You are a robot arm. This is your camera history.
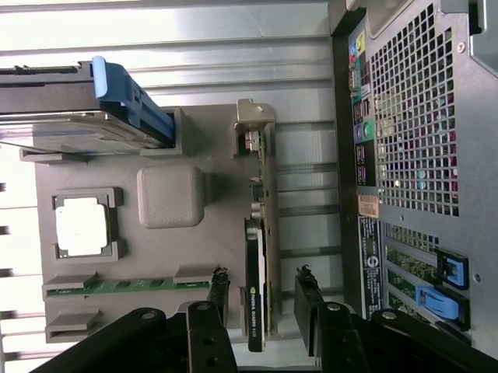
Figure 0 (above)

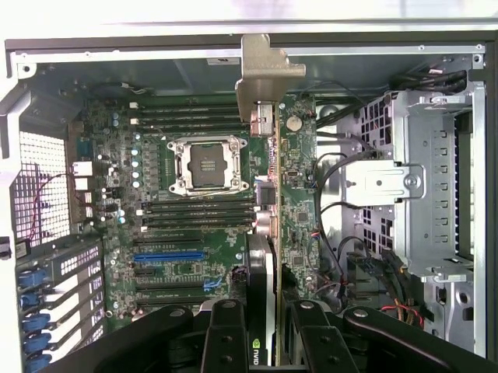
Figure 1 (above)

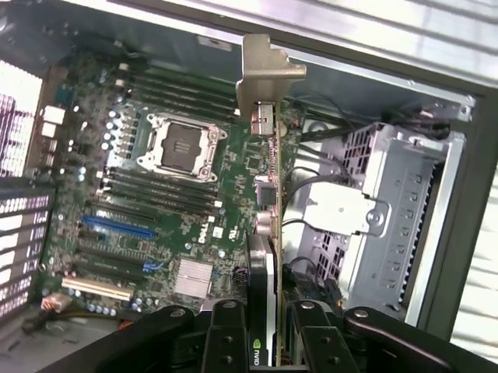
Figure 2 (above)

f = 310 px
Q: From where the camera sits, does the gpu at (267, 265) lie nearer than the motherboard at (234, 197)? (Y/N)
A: Y.
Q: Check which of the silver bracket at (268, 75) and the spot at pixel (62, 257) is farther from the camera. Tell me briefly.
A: the spot at pixel (62, 257)
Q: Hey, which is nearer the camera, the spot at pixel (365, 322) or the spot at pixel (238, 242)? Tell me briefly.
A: The spot at pixel (365, 322), it seems.
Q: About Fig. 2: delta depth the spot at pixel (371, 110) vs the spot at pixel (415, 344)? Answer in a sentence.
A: It's 270 millimetres farther away.
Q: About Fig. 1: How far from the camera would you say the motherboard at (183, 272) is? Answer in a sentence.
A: The camera is 403 millimetres from the motherboard at (183, 272).
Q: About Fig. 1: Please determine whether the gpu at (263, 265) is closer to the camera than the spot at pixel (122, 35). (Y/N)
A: Y.
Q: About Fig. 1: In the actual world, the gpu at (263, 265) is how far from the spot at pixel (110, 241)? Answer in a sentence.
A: The distance is about 328 millimetres.
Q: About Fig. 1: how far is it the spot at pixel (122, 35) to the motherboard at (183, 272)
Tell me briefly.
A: 282 millimetres
